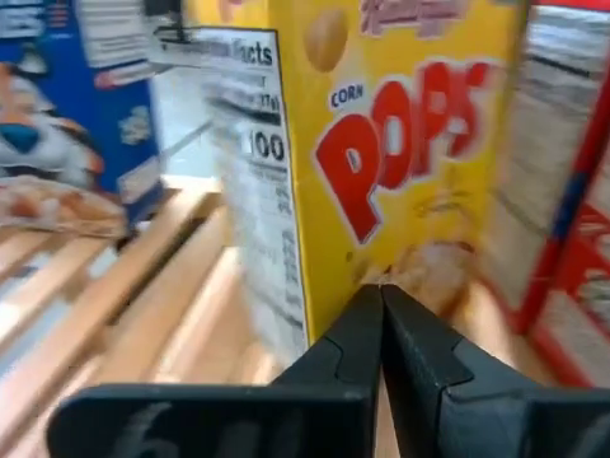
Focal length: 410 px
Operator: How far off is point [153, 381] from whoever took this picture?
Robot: 134 millimetres
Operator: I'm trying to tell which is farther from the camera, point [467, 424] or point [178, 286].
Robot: point [178, 286]
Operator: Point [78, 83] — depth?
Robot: 166 millimetres
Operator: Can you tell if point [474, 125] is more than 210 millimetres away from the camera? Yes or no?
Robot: no
